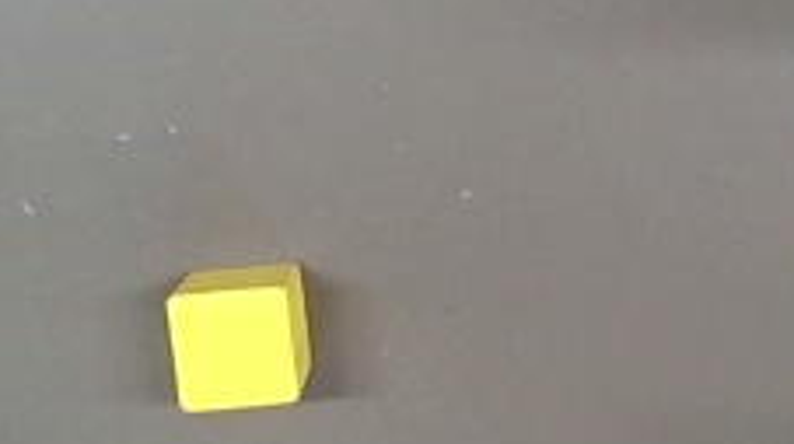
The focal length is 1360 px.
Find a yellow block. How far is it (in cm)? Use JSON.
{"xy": [239, 316], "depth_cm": 55.0}
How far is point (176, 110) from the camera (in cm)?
59.3
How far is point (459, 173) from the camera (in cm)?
59.5
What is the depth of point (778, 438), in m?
0.609
